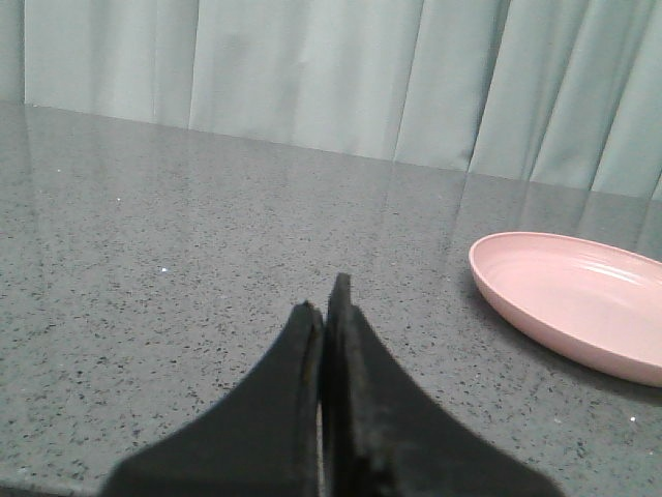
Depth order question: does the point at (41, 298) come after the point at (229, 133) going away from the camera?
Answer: Nope
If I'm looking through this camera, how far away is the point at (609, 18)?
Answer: Around 0.693 m
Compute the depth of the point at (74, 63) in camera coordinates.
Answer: Around 0.739 m
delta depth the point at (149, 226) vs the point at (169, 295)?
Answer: Around 0.095 m
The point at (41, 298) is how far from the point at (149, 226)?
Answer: Around 0.126 m
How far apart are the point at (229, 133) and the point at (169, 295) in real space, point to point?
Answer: Around 0.492 m
